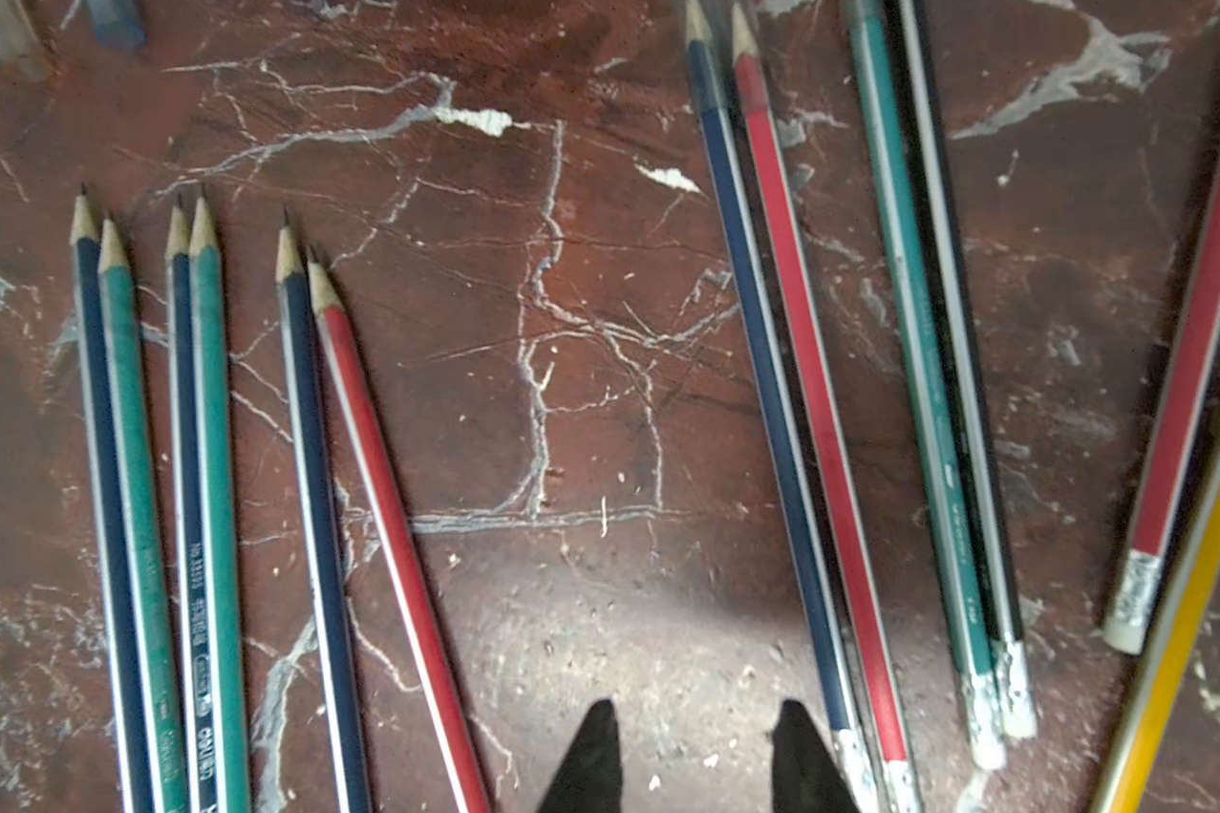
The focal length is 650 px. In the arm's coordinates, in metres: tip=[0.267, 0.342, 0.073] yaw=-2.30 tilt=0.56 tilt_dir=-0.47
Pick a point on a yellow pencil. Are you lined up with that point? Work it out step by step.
Yellow pencil: pixel (1182, 597)
Where the gripper would land: (735, 615)
Offset right in the image ≈ 0.093 m
Offset up in the image ≈ 0.010 m
Image right, in the arm's axes = (cos(yaw), sin(yaw)) = (cos(-2.30), sin(-2.30)) = (-0.666, -0.746)
Image up, in the arm's axes = (-sin(yaw), cos(yaw)) = (0.746, -0.666)
Move = offset right × image right + offset up × image up = 0.093 × (-0.666, -0.746) + 0.010 × (0.746, -0.666) = (-0.054, -0.076) m
New position = tip + move = (0.267, 0.342) + (-0.054, -0.076) = (0.213, 0.266) m
Distance to move = √((-0.054)² + (-0.076)²) = 0.093 m
Lined up (within 0.02 m)? 0.093 ≥ 0.02, so no
